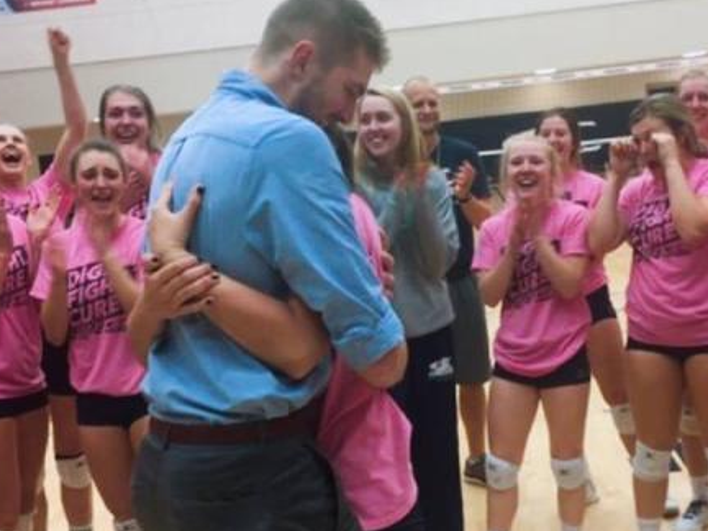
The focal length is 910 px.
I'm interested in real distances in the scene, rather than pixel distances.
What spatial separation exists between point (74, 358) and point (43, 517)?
106 cm

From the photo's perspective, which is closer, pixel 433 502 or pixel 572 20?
pixel 433 502

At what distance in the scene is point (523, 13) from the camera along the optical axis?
35.7 feet

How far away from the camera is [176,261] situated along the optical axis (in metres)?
1.61

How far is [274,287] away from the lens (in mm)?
1672

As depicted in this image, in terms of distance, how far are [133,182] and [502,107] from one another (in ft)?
28.9

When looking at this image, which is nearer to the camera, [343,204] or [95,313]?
[343,204]

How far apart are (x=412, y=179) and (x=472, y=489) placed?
2038 millimetres

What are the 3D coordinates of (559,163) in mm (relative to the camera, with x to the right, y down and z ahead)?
(860, -429, 3751)

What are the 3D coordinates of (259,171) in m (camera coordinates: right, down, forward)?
(-0.16, -0.16, 1.60)

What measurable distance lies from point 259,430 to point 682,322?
191 cm

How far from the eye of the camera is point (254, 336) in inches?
64.2

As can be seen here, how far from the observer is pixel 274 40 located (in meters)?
1.76

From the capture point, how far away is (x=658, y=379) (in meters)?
3.11

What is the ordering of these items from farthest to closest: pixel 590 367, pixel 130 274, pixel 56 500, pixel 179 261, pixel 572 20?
pixel 572 20 → pixel 56 500 → pixel 590 367 → pixel 130 274 → pixel 179 261

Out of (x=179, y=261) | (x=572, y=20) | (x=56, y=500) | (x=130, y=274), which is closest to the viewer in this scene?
(x=179, y=261)

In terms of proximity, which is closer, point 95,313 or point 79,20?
point 95,313

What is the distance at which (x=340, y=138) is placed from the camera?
2.46 m

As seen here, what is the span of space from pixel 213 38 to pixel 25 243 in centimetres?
816

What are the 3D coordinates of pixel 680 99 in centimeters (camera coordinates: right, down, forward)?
(128, -65, 349)

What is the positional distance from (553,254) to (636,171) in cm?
46

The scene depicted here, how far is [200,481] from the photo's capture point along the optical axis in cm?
166

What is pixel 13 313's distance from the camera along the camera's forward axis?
3290 millimetres
